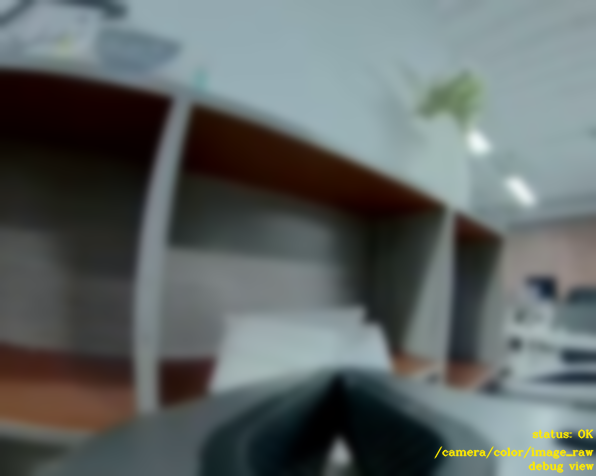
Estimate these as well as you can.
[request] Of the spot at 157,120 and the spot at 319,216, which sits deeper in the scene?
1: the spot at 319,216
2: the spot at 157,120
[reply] 1
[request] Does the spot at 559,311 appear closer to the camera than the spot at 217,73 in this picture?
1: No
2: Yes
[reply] 1
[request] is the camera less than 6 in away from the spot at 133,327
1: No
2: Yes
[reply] 1
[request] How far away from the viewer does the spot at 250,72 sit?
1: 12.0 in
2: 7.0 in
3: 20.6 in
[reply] 1
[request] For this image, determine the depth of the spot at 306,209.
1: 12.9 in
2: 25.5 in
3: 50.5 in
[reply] 1
